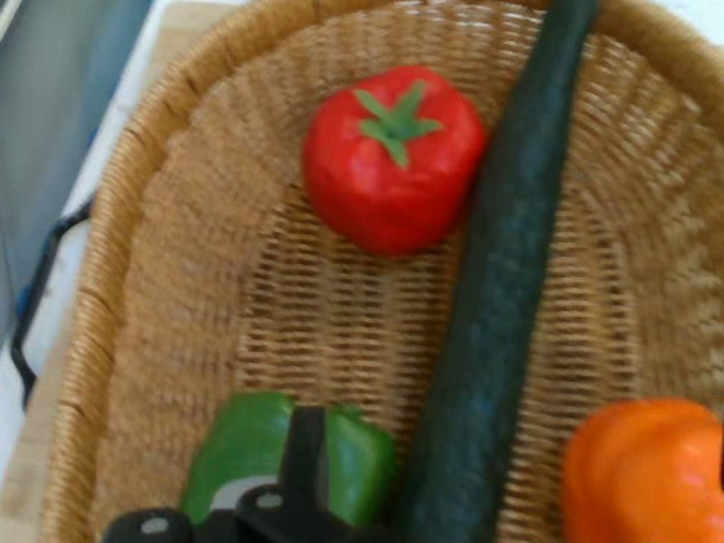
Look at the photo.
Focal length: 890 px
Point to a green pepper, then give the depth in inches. (251, 463), 11.7 inches
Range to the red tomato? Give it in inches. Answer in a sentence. The depth of the red tomato is 13.8 inches.
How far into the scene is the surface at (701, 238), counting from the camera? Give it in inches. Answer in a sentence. The scene depth at the surface at (701, 238) is 14.6 inches.
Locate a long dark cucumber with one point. (507, 292)
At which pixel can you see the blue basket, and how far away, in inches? This image doesn't seem to have a blue basket in it.
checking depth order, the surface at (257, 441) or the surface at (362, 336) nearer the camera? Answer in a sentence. Between the surface at (362, 336) and the surface at (257, 441), the nearer to the camera turns out to be the surface at (257, 441).
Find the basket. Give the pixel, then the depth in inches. (121, 261), 13.7 inches
